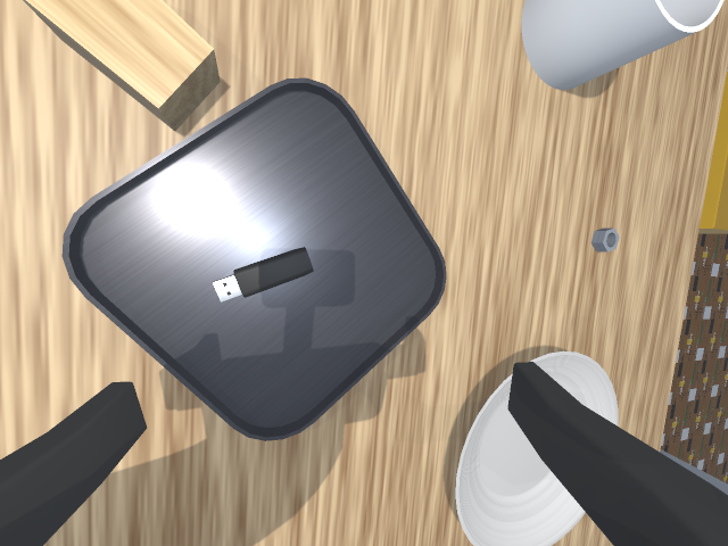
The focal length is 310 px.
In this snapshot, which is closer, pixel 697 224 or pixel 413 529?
pixel 413 529

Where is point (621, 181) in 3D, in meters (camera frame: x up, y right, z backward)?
(0.084, 0.237, -0.283)

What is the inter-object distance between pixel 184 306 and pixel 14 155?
0.322 ft

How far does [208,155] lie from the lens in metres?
0.16

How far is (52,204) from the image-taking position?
0.15 m

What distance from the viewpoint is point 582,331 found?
0.29 meters

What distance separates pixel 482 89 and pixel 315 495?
0.31m

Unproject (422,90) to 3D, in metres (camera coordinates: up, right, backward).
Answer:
(0.121, 0.039, -0.205)

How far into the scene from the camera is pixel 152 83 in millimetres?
129

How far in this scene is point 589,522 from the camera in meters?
0.33

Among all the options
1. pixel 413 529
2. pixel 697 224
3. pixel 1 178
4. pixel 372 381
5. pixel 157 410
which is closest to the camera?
pixel 1 178

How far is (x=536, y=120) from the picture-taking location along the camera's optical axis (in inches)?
9.46

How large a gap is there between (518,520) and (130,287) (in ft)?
1.14

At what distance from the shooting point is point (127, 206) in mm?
154

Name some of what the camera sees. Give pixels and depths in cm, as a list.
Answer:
- tray (243, 216): 17.3 cm
- plate (513, 472): 27.1 cm
- USB stick (264, 274): 17.3 cm
- block (138, 50): 12.6 cm
- nut (604, 243): 26.9 cm

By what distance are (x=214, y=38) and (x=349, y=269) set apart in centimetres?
14.4

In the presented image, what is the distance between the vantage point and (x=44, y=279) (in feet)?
0.49

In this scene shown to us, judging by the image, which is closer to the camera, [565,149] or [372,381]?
[372,381]
